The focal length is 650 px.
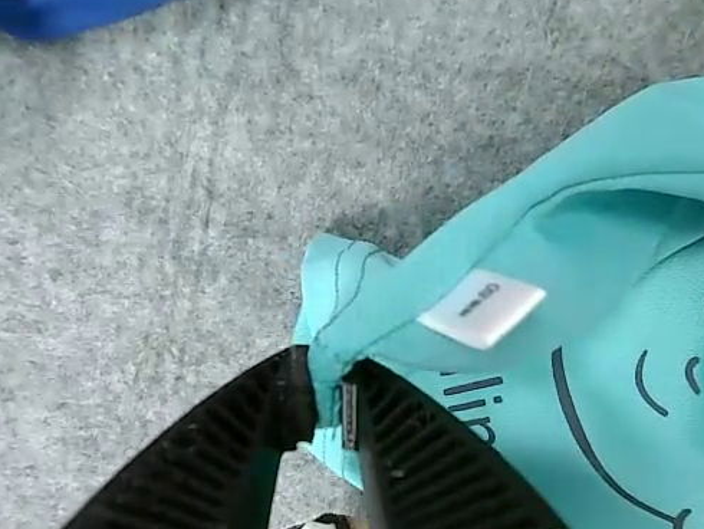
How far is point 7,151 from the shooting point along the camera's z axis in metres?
0.19

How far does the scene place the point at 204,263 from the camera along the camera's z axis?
19.6 cm

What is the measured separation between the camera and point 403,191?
18.9 centimetres

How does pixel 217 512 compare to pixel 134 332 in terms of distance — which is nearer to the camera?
pixel 217 512

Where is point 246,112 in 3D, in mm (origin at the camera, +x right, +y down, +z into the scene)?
(-30, -42, 183)

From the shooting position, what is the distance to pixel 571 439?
0.18 m

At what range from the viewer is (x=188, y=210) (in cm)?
19.1

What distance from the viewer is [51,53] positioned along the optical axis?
0.585 feet

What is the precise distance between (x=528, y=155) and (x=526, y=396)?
6.7cm

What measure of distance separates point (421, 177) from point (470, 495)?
0.11m

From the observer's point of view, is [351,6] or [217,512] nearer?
[217,512]

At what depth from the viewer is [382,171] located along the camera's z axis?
7.37 inches

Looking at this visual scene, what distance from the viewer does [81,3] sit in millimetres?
161

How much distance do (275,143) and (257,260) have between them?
0.04m

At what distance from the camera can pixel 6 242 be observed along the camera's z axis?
0.19 metres

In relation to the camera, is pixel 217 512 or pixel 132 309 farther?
pixel 132 309

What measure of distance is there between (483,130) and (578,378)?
73mm

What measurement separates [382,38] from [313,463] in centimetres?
13.3

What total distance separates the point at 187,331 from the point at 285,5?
3.93 inches

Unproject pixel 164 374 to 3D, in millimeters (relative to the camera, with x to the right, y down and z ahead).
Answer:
(-59, 35, 207)

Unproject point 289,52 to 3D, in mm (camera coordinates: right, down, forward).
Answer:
(-17, -58, 178)
